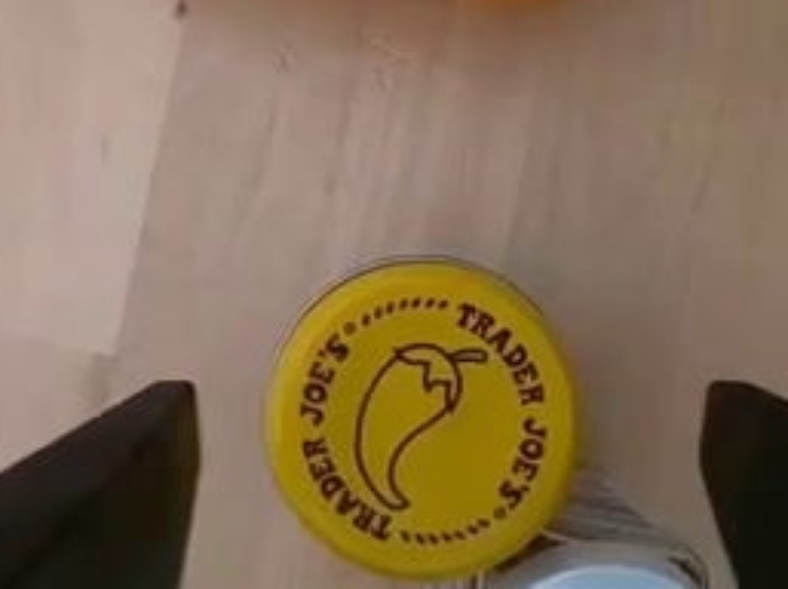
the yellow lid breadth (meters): 0.045
